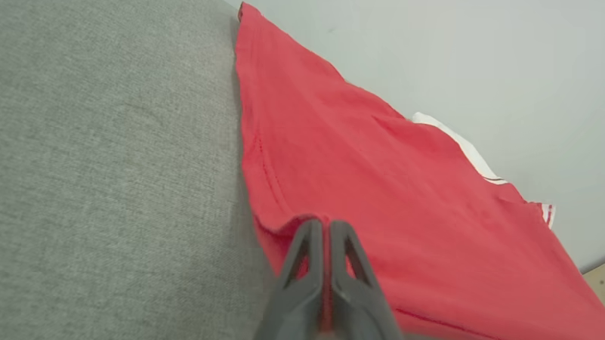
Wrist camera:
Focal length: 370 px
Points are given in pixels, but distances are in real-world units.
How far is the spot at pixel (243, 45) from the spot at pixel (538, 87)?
67.3 centimetres
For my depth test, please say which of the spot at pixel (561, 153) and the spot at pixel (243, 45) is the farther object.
the spot at pixel (561, 153)
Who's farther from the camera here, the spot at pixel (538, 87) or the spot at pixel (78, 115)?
the spot at pixel (538, 87)
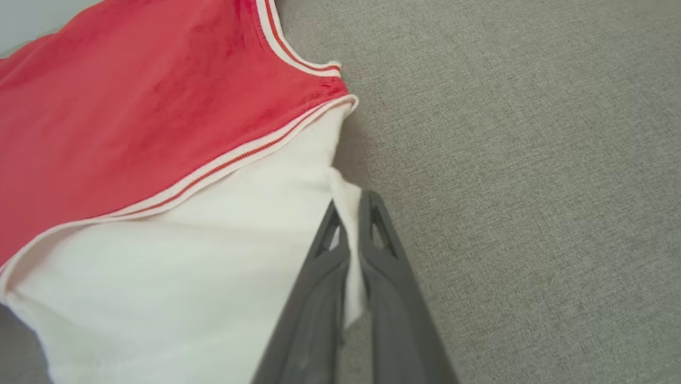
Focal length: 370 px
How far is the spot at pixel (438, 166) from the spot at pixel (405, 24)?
12.0 centimetres
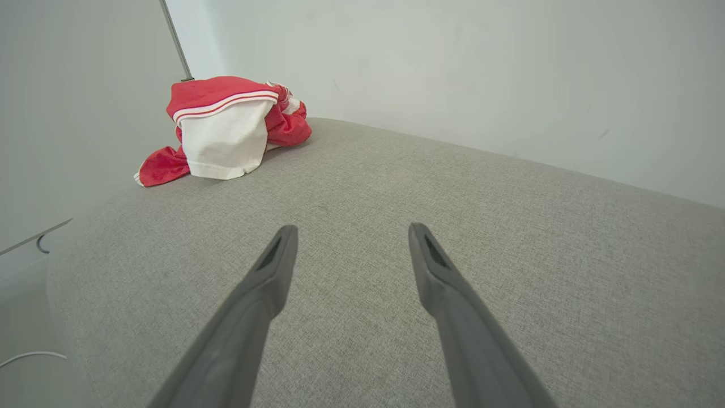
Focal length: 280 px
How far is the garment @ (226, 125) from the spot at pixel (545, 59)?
50.0 centimetres
